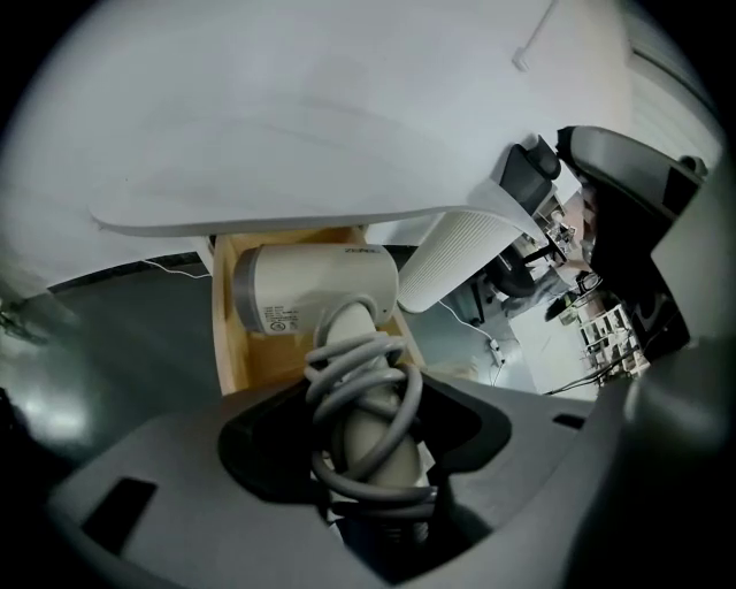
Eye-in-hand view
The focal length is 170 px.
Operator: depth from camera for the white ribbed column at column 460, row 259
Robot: It's 0.672 metres away.
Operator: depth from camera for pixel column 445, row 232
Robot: It's 0.653 metres away.
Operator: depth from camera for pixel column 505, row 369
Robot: It's 1.040 metres away.
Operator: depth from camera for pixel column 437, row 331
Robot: It's 1.018 metres away.
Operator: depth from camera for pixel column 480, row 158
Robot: It's 0.679 metres away.
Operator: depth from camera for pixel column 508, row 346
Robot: It's 1.158 metres away.
